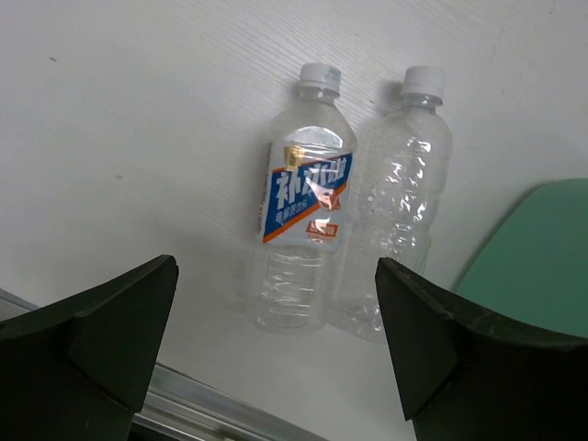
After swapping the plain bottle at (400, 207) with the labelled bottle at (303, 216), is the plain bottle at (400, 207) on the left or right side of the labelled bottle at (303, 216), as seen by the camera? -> left
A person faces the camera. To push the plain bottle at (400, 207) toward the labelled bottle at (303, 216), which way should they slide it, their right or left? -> right
